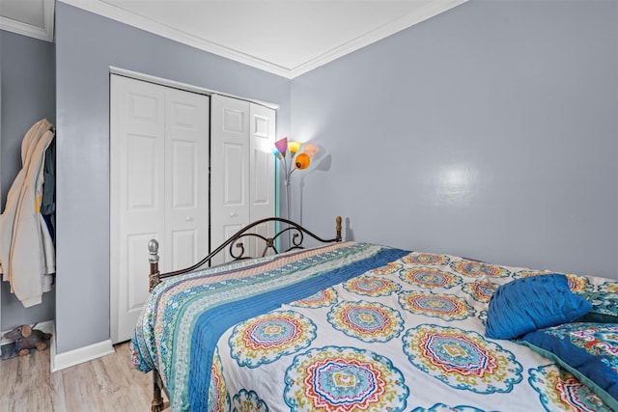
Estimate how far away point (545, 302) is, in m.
0.987
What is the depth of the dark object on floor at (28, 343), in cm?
233.0
